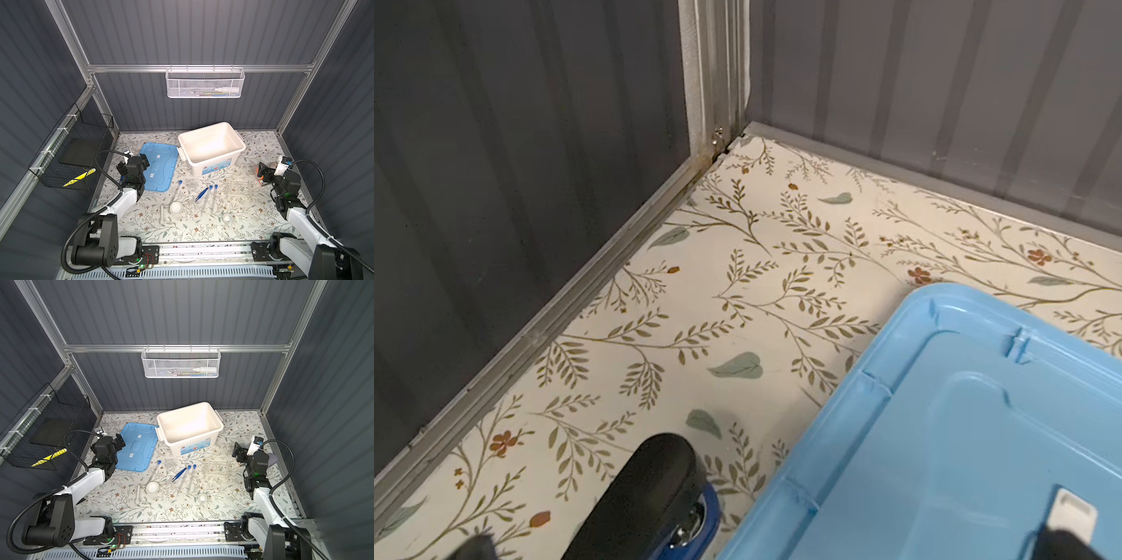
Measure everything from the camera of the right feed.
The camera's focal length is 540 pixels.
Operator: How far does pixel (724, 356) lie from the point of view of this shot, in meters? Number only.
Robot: 0.333
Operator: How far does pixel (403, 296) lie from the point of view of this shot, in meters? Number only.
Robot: 0.307
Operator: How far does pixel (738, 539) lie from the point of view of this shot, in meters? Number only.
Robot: 0.254
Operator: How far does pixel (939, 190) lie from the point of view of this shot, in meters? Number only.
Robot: 0.449
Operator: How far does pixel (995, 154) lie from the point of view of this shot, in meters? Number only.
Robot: 0.439
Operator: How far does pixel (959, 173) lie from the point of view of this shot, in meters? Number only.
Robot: 0.467
